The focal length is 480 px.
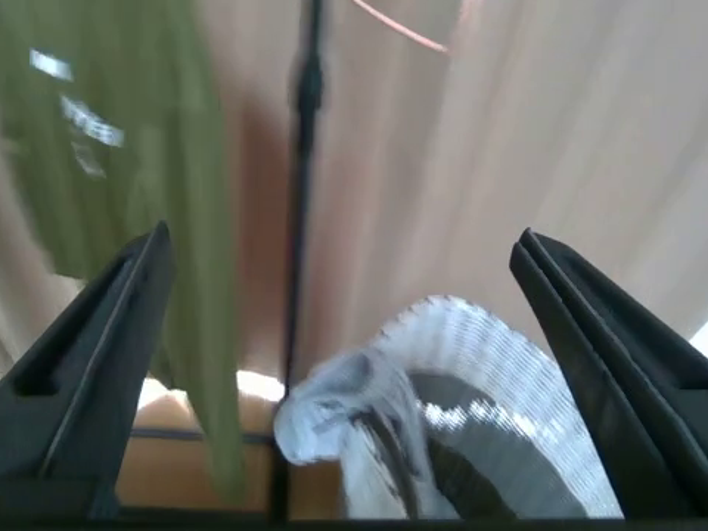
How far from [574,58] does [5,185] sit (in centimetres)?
80.4

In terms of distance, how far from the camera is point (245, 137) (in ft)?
2.214

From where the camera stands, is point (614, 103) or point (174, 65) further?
point (614, 103)

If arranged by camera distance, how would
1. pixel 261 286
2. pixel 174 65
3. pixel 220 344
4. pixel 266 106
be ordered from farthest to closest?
pixel 261 286 → pixel 266 106 → pixel 220 344 → pixel 174 65

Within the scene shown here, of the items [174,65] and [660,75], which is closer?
[174,65]

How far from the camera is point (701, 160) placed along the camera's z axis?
0.732 meters

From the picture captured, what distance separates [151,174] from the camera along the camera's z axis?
15.33 inches

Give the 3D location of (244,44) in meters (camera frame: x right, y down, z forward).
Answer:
(-0.135, -0.271, 0.575)

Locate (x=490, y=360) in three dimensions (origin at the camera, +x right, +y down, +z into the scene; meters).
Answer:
(0.211, 0.149, 0.771)

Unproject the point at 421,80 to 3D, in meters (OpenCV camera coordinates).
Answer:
(0.086, -0.242, 0.634)

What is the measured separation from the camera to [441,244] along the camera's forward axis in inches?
32.75

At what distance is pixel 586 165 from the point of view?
76.3 centimetres

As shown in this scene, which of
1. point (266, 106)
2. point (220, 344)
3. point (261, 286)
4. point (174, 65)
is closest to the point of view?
point (174, 65)

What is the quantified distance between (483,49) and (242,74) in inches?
12.07

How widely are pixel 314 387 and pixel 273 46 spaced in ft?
1.367

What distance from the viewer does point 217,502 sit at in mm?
874

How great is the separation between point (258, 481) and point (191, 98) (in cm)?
80.9

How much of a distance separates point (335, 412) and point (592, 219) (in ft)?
1.814

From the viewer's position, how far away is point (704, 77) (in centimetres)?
65.7

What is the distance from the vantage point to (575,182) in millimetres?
781

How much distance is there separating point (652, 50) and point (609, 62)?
4.9 centimetres

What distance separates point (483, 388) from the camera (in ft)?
2.639

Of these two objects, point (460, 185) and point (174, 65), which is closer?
point (174, 65)
